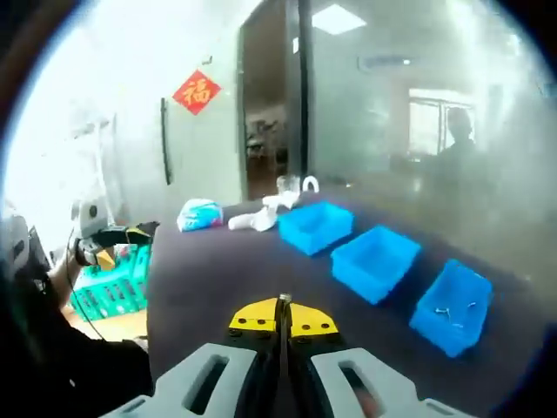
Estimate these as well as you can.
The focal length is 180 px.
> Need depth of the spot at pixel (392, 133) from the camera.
475 millimeters
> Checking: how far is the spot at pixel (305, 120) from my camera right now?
764 millimeters
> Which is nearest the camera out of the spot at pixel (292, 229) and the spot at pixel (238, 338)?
The spot at pixel (238, 338)
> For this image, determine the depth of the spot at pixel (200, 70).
1115 millimeters
